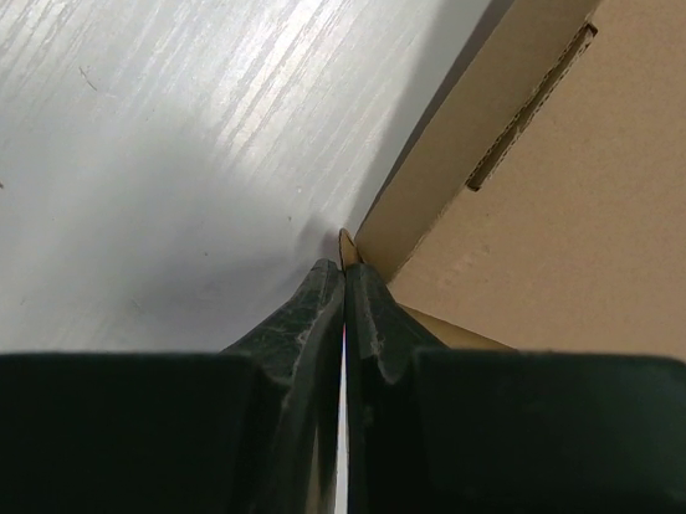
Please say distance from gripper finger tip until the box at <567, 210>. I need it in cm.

approx 7.1 cm

